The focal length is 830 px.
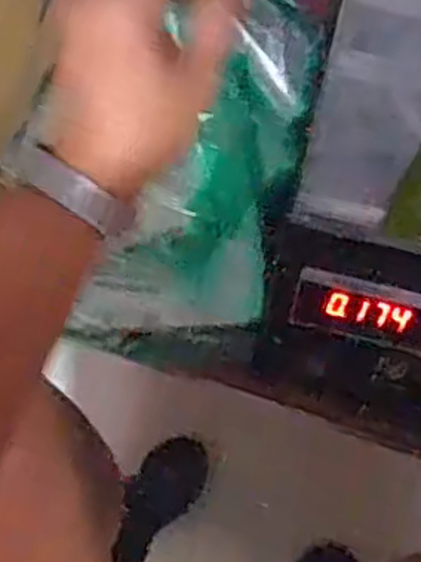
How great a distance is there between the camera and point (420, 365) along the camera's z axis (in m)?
0.580

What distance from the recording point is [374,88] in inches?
21.03

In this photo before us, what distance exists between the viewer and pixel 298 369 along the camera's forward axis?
59.5 centimetres

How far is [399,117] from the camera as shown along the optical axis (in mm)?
536

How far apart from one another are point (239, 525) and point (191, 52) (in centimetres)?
70.8

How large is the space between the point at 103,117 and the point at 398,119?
25.2 centimetres

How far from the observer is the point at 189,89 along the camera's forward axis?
1.171 ft

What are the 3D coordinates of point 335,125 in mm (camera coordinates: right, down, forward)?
(78, -99, 529)

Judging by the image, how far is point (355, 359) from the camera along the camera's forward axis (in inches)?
23.25

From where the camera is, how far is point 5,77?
45.3 cm

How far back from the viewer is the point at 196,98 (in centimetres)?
36.3

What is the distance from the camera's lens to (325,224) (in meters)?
0.522

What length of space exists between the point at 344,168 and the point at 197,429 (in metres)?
0.507

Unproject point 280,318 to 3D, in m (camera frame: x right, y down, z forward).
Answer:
(0.048, 0.025, 0.596)

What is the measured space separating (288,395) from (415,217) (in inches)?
6.51

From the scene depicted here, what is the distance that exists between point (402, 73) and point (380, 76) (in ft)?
0.047

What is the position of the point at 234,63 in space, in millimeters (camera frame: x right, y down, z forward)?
(18, -164, 618)
